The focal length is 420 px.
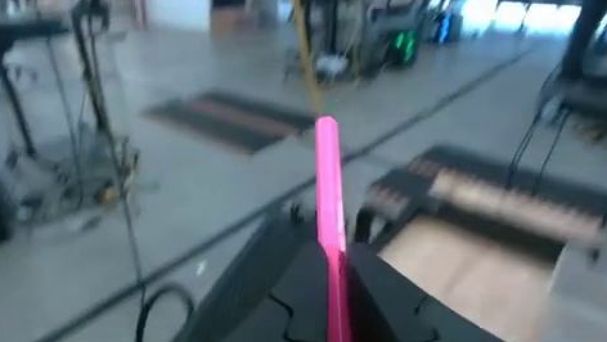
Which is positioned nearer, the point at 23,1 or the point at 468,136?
the point at 23,1

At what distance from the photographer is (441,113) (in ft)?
12.467

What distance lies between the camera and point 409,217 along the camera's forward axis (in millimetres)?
747

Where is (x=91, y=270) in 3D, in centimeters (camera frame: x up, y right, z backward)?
(-47.6, -101.0, -194.0)

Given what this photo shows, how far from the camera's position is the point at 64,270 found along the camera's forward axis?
6.363 ft

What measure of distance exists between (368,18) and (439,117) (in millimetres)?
1765

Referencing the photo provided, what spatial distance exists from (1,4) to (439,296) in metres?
2.777

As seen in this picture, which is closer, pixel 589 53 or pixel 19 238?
pixel 589 53

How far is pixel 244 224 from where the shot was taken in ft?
7.434

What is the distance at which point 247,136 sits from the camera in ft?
10.978

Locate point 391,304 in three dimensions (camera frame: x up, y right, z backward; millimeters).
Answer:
(-23, 15, -71)

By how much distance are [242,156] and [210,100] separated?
1.319 meters

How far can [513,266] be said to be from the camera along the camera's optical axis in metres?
0.644

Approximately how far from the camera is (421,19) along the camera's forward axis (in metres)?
5.445

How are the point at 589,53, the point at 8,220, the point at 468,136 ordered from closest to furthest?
the point at 589,53, the point at 8,220, the point at 468,136

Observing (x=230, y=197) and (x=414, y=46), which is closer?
(x=230, y=197)

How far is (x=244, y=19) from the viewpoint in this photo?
600.5 centimetres

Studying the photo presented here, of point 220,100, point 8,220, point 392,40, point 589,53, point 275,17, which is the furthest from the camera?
point 275,17

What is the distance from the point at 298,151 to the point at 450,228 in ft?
7.986

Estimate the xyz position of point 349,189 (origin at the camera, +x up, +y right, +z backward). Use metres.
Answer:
(-0.117, 0.280, -2.572)

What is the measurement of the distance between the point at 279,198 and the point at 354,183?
0.487m

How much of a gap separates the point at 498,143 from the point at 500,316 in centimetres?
292.9

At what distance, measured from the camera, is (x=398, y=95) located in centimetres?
429.1
